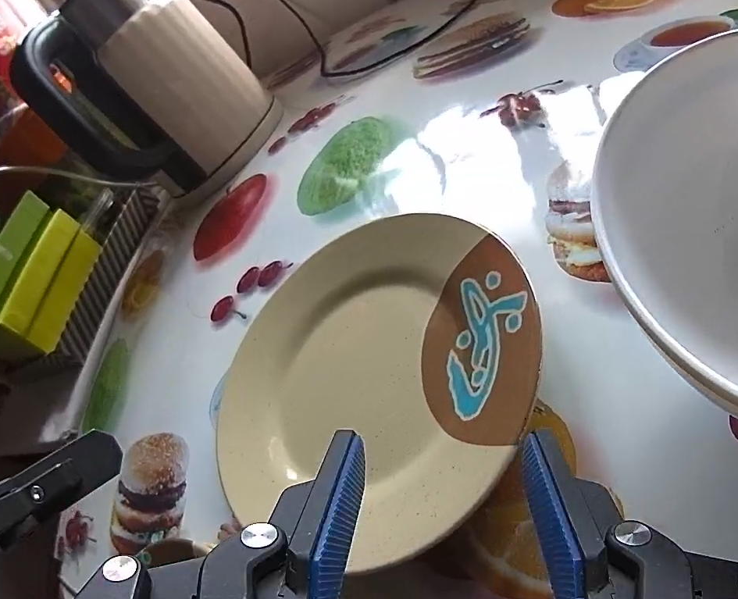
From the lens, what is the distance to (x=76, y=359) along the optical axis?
0.424 meters

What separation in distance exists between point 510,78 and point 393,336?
18.0 centimetres

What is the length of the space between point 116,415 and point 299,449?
0.215 m

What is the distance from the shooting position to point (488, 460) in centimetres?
12.8

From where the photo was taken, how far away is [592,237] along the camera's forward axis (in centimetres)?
16.8

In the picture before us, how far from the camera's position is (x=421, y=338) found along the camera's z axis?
17.9cm

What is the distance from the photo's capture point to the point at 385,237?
21.0cm

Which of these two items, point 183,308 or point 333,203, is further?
point 183,308

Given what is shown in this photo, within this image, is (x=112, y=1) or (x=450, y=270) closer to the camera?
(x=450, y=270)

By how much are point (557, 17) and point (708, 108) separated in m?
0.239

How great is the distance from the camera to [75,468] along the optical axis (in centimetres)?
13.2

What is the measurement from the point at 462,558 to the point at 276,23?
23.92 inches

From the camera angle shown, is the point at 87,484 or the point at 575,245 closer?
the point at 87,484

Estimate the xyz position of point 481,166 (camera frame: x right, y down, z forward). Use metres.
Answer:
(0.054, -0.066, 0.227)

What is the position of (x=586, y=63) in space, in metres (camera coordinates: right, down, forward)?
(0.118, -0.136, 0.229)

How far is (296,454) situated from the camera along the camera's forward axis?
7.30 inches

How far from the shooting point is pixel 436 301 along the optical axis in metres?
0.183

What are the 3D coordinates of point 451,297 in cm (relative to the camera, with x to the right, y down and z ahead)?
(3.0, -0.1, 17.8)

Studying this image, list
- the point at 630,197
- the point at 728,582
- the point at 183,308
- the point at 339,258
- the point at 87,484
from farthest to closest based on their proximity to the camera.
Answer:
the point at 183,308 > the point at 339,258 > the point at 87,484 > the point at 630,197 > the point at 728,582

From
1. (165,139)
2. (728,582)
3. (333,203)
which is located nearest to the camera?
(728,582)

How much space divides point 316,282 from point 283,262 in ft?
0.219

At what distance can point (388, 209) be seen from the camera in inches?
9.86

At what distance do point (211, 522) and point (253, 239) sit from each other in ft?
0.607
